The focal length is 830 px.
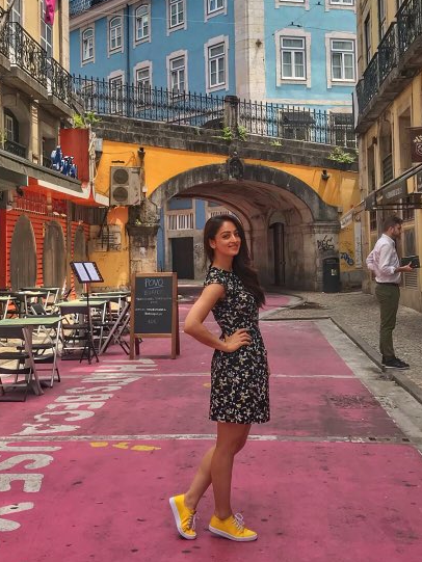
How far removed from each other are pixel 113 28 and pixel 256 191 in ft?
51.6

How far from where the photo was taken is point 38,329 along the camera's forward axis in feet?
48.4

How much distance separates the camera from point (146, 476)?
209 inches

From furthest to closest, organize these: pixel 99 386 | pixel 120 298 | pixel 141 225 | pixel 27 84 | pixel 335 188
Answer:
pixel 335 188
pixel 141 225
pixel 27 84
pixel 120 298
pixel 99 386

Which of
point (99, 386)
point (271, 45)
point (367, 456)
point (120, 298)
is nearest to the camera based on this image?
point (367, 456)

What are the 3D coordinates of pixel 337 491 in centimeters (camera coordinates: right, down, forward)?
(73, 121, 498)

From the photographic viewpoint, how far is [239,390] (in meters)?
4.04

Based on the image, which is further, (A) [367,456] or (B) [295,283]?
(B) [295,283]

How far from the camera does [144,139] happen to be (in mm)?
24265

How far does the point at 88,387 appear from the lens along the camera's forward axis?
29.3ft

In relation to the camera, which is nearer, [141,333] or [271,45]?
[141,333]

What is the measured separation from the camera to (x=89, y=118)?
73.9ft

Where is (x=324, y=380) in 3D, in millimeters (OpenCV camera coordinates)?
(1227, 1063, 9139)

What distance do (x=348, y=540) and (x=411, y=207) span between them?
11.7m

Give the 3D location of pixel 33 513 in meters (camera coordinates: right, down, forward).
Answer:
(-0.95, 1.24, 4.58)

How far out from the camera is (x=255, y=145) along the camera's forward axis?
88.3 ft

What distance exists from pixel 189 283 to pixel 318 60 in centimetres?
1089

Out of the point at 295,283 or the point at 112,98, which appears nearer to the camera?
the point at 112,98

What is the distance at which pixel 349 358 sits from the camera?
36.2 ft

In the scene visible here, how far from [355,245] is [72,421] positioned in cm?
2240

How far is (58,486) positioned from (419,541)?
7.00 ft

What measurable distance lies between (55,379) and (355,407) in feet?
11.7

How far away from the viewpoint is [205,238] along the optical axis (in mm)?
4118
